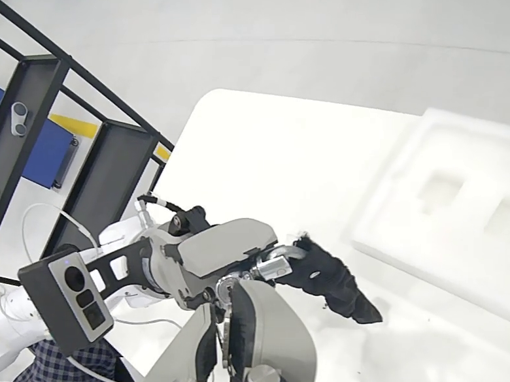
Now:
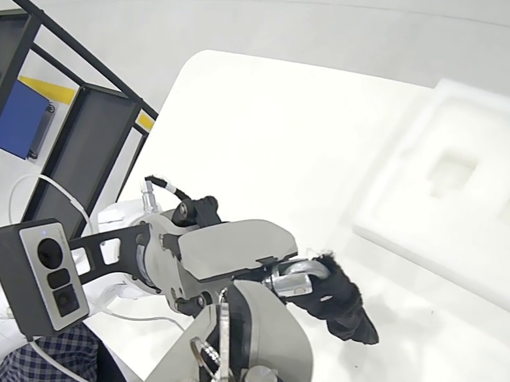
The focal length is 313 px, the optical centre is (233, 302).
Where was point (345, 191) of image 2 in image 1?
[344, 211]
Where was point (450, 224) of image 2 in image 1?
[441, 237]
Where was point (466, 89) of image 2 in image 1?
[450, 116]
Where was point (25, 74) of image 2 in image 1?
[53, 112]
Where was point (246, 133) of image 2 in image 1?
[254, 161]
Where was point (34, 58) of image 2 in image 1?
[61, 97]
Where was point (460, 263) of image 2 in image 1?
[451, 272]
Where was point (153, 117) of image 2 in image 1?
[169, 148]
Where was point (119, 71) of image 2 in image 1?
[138, 108]
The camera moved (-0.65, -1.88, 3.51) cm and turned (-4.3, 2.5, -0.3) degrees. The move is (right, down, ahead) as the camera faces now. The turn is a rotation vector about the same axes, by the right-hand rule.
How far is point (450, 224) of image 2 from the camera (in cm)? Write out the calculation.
Match in image 1: (441, 237)
Lens distortion: too large to triangulate
Depth ~ 34.9 cm
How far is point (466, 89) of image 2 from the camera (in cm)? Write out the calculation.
Match in image 1: (450, 116)
Lens distortion: too large to triangulate
Depth ~ 34.2 cm
